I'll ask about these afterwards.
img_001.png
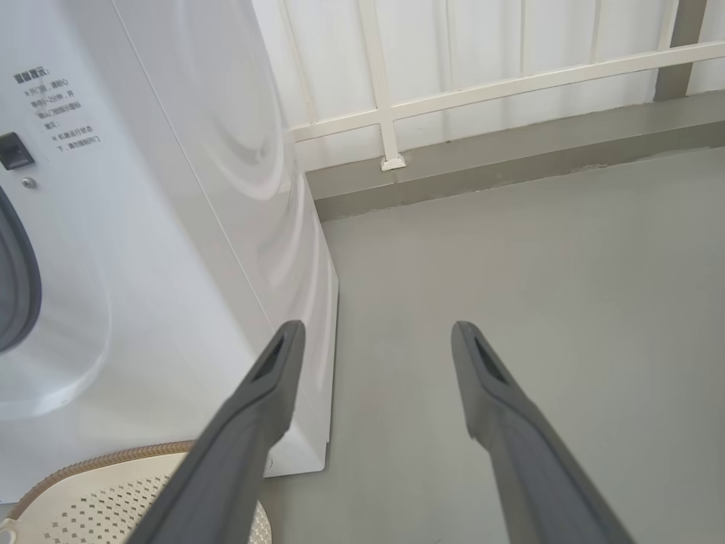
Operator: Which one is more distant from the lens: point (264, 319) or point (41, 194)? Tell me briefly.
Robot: Point (264, 319) is the more distant one.
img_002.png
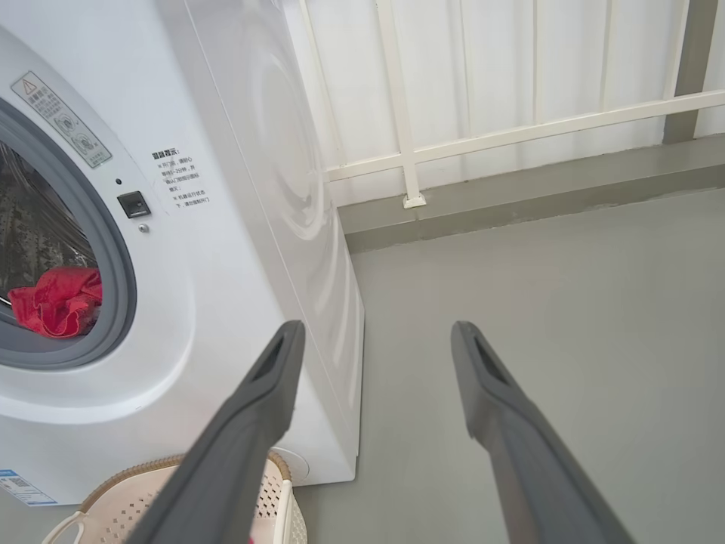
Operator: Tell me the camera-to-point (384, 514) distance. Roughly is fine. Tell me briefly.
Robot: It's about 19 inches away.
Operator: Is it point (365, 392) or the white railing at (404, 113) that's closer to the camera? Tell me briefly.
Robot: That would be point (365, 392).
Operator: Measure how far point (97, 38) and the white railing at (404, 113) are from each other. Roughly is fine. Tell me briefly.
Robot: Around 39 inches.
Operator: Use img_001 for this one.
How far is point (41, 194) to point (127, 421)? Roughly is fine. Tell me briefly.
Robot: It's about 10 inches.
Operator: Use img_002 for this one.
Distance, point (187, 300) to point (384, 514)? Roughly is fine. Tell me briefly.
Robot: About 15 inches.
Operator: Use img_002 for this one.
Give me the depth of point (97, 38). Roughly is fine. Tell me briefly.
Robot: Roughly 10 inches from the viewpoint.
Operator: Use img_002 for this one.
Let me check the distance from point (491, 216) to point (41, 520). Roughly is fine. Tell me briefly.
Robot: Roughly 50 inches in a straight line.
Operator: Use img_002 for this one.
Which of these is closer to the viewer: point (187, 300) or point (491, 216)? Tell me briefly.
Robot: Pretty sure it's point (187, 300).
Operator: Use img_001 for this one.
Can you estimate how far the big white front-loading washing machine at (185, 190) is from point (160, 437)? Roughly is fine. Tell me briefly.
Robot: That's roughly 12 inches.
